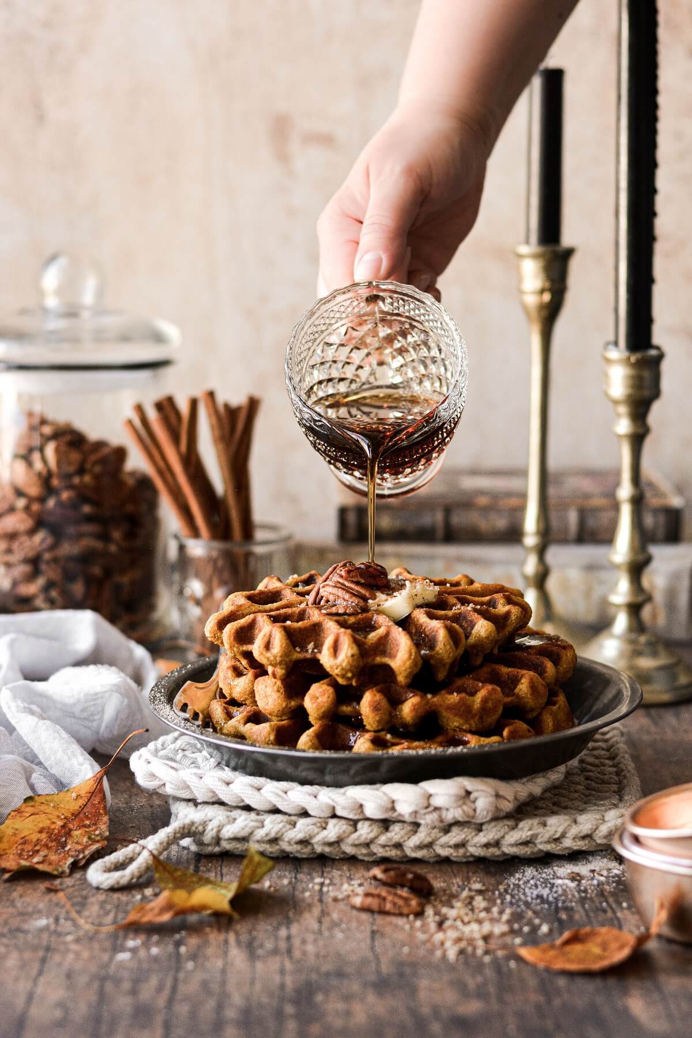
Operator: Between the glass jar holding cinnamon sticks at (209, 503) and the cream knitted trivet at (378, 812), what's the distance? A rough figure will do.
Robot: Approx. 16in
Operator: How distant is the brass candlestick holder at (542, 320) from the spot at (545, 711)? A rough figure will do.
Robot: Approx. 15in
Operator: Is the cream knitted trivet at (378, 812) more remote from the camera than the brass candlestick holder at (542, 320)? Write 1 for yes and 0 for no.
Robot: 0
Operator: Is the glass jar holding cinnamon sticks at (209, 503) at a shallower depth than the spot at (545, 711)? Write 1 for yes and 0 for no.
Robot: 0
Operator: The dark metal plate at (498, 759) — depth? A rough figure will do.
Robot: Approx. 32in
